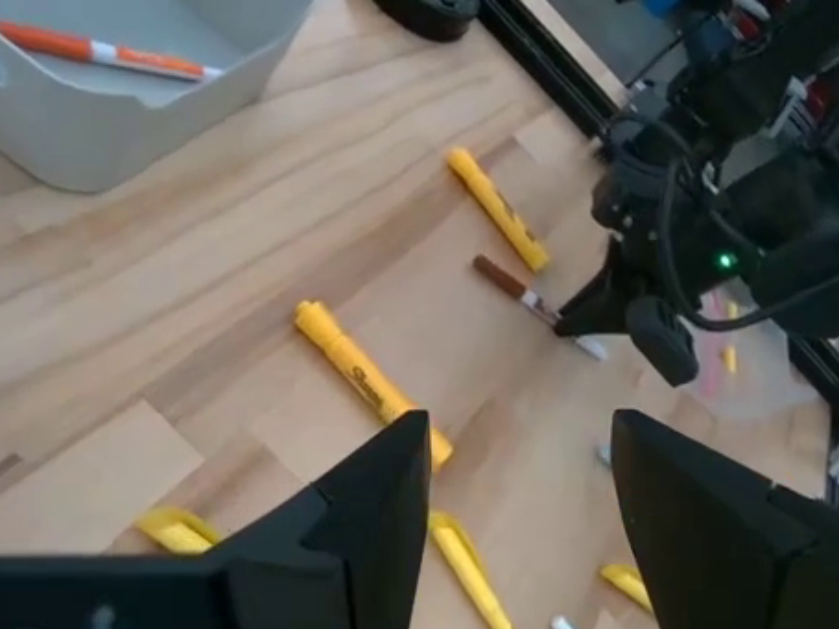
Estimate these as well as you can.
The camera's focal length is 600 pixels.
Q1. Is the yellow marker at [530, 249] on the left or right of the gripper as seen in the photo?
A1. Right

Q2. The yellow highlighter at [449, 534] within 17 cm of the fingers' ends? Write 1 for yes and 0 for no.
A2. 0

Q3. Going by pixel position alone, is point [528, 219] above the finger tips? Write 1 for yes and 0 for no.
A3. 1

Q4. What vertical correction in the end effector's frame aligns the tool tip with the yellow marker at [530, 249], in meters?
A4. Down: 0.043 m

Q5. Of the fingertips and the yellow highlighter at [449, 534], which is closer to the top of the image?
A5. The fingertips

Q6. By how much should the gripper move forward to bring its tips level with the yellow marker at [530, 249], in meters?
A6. 0.381 m

